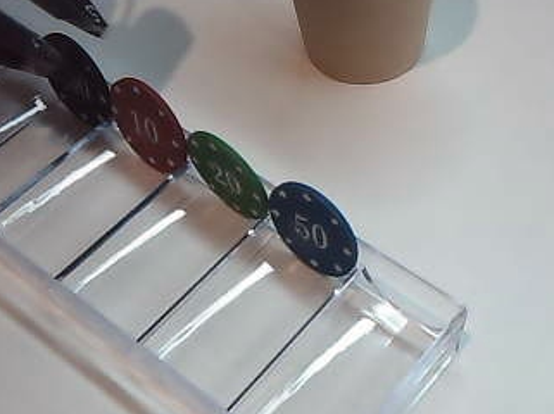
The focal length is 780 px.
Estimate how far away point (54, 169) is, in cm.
31.3
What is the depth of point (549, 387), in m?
0.258
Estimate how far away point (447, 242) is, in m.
0.289
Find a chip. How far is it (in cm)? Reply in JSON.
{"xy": [308, 219], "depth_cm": 26.4}
